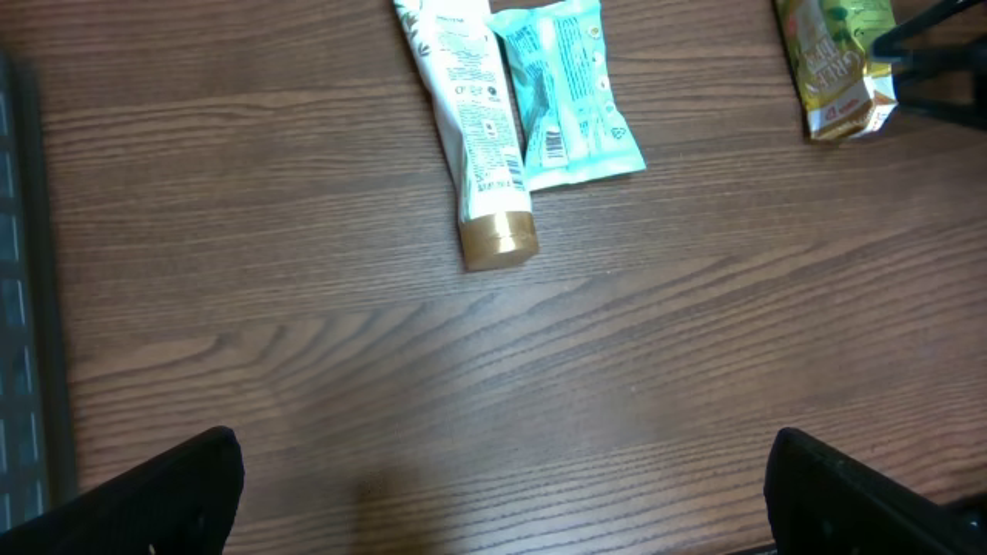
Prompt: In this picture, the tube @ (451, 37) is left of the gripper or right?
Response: left

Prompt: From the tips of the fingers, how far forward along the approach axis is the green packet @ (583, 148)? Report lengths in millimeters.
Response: 275 mm

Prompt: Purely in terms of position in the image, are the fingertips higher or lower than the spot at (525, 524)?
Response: higher

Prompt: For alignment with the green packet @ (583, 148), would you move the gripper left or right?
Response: right

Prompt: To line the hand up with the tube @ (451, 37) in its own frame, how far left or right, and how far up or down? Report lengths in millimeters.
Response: left by 30 mm; up by 70 mm

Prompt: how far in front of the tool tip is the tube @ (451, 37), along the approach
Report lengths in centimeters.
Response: 29.5 cm

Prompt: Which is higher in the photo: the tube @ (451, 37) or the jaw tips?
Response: the tube @ (451, 37)

